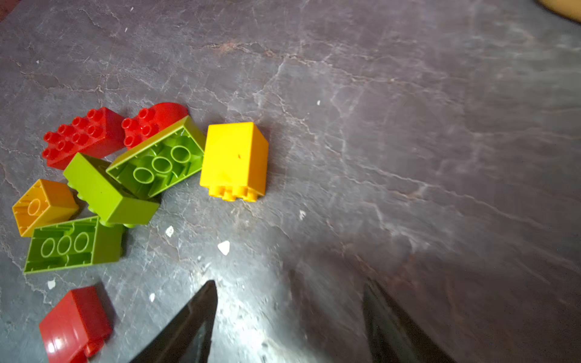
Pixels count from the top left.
Please indicate whether the yellow lego near <233, 177> is to the right or left of the gripper jaws in the image. -> left
Which side of the image should the shorter green brick near <148, 169> move toward to become horizontally centred? -> right
If the gripper has to reach the yellow lego near <233, 177>, which way should it move vertically in the image, up or down? -> up
Hey, if I nudge the gripper 8 cm forward, are the fingertips going to end up short of the yellow lego near <233, 177>? -> no
